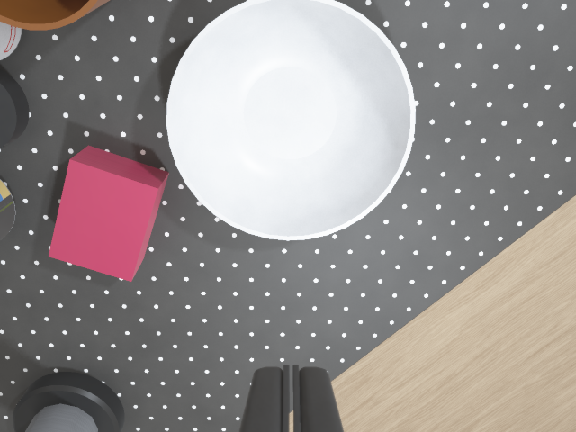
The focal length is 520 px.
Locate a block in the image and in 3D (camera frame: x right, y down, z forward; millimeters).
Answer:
(107, 212), at (-122, -2, 354)

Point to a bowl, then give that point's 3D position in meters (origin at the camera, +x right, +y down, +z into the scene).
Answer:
(291,117), at (0.002, -0.069, 0.364)

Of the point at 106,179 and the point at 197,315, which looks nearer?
the point at 106,179

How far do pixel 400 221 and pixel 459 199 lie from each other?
4.7 cm

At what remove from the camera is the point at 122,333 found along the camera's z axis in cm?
43.3

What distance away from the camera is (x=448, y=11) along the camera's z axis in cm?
34.3

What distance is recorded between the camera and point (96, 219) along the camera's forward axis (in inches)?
14.01

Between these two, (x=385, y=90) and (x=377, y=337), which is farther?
(x=377, y=337)

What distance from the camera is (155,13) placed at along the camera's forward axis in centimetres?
34.1

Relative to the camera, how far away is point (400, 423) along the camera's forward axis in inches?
58.07

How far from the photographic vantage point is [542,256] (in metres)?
1.28

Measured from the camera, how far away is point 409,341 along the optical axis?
137.1 centimetres

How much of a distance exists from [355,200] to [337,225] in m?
0.02

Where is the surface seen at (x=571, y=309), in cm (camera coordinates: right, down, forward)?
(72.7, 23.9, 134.0)

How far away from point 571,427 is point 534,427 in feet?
0.35

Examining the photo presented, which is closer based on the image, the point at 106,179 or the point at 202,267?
the point at 106,179

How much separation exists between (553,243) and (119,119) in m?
1.19

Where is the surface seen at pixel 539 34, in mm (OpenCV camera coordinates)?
(168, -121, 349)

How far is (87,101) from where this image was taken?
362 millimetres
